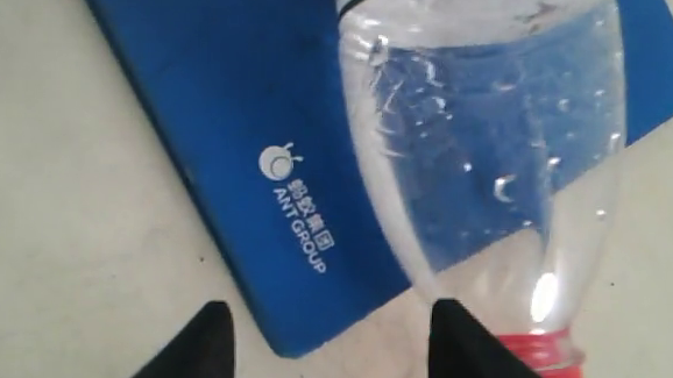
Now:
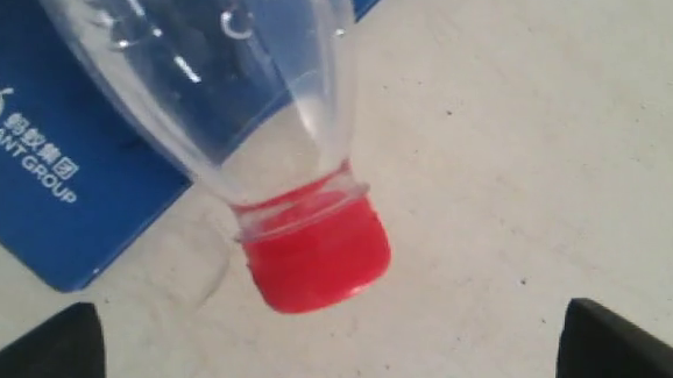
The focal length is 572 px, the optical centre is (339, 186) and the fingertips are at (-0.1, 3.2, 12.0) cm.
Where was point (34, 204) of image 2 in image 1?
[290, 264]
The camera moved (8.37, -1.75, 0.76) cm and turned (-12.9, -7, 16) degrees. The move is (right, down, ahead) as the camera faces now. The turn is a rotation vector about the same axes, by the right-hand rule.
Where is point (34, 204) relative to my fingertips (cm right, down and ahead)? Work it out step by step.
Same point in image 1: (290, 264)
Lens distortion: small
Corrected for the turn = (290, 264) rotated by (12.9, 7, -16) degrees = (365, 137)
Parallax in x = 365 - 34 = 331 px
Pixels from centre = 365 - 339 = 26 px
Depth = (focal length * move right - pixels from centre * move ahead) / parallax = (572 * 8.37 - 26 * 0.76) / 331 = (4787.64 - 19.76) / 331 = 4767.88 / 331 = 14.4 cm
Right of the camera = (x - centre x) * depth / focal length = (34 - 339) * 14.4 / 572 = -7.7 cm
Down from the camera = (y - centre y) * depth / focal length = (204 - 186) * 14.4 / 572 = 0.5 cm
Offset = (right, down, depth) - fingertips = (-7.7, 0.5, 14.4) - (-0.1, 3.2, 12.0) = (-7.6, -2.7, 2.4) cm
Would the fingertips close on that exact spot? no
